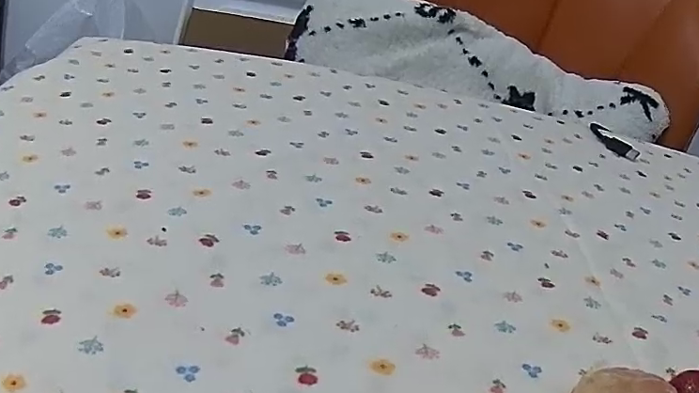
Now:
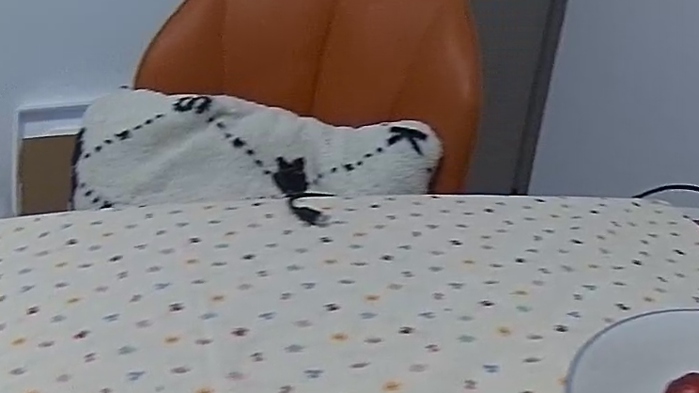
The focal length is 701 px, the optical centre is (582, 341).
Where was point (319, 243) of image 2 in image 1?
[637, 175]
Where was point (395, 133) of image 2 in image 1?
[627, 94]
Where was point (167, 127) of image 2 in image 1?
[405, 27]
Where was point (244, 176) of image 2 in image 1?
[474, 95]
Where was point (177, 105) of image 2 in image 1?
[418, 9]
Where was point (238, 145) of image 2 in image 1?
[474, 63]
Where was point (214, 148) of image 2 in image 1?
[449, 59]
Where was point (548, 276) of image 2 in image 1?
out of view
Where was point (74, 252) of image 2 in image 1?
[389, 113]
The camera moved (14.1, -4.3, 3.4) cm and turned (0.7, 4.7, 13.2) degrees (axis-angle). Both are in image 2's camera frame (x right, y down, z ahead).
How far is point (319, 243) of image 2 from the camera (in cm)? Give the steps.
In image 1: (637, 175)
Lens distortion: too large to triangulate
Depth: about 42.1 cm
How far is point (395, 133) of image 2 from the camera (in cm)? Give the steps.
In image 1: (627, 94)
Lens distortion: too large to triangulate
Depth: about 77.9 cm
